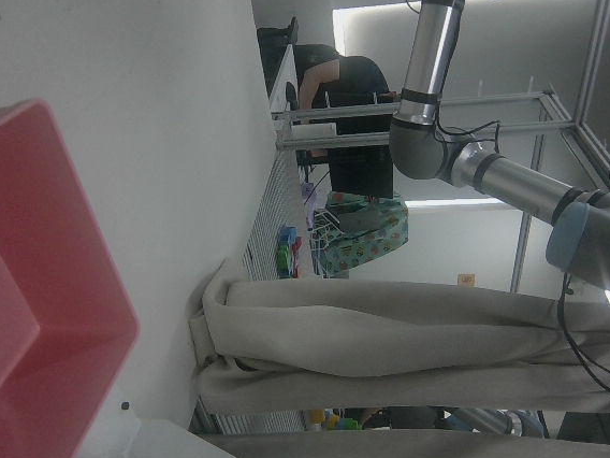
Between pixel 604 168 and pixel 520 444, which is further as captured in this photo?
pixel 604 168

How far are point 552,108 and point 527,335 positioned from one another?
3.417 ft

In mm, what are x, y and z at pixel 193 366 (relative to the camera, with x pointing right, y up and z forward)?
(-194, -240, 870)

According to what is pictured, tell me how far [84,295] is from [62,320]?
48 mm

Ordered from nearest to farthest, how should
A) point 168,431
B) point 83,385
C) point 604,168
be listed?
point 83,385 < point 168,431 < point 604,168

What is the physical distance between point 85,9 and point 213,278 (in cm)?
50.6

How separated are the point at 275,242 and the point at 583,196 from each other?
0.897 meters

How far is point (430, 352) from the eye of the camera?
828 millimetres

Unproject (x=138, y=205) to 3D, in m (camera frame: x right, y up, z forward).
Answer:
(-0.234, 0.032, 0.697)

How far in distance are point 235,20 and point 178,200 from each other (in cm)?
59.1

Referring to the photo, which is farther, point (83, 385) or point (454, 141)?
point (454, 141)

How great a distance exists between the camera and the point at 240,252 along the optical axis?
46.07 inches

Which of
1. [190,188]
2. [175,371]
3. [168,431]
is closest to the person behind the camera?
[168,431]

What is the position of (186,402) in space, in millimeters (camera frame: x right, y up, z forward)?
(-198, -290, 832)

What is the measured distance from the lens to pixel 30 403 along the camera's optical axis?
0.417 m

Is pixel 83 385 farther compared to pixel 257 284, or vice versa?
pixel 257 284

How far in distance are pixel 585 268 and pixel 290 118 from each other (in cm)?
128.0

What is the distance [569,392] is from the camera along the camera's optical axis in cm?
80.5

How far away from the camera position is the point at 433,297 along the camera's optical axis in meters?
0.888

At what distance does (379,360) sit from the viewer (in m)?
0.821

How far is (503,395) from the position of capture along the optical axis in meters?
0.812

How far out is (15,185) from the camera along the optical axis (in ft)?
1.302

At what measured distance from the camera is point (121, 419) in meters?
0.608
